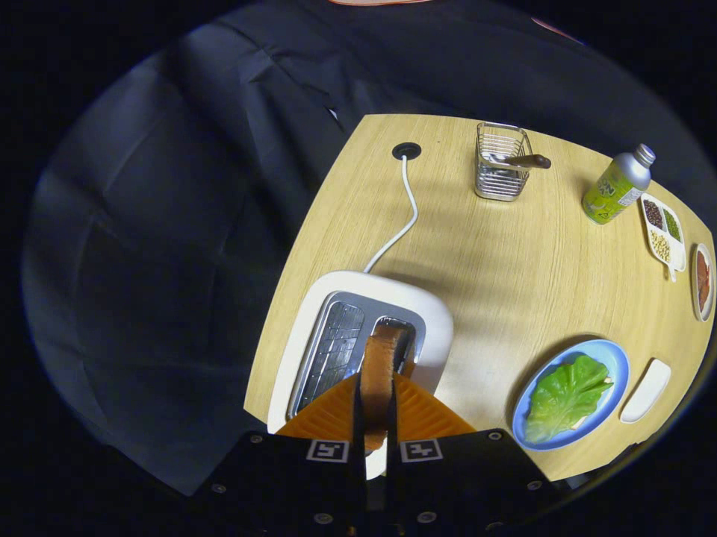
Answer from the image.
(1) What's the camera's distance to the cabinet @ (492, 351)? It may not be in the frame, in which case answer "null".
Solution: null
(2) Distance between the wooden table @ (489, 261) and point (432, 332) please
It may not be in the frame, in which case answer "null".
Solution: They're about 8.4 inches apart.
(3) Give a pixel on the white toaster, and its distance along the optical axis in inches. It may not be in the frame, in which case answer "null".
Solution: (370, 298), 7.6 inches
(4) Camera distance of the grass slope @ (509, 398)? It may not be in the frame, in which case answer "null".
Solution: null
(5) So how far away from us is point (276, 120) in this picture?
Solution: 23.5 inches, roughly.
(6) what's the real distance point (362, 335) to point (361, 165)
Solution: I get 15.9 inches.
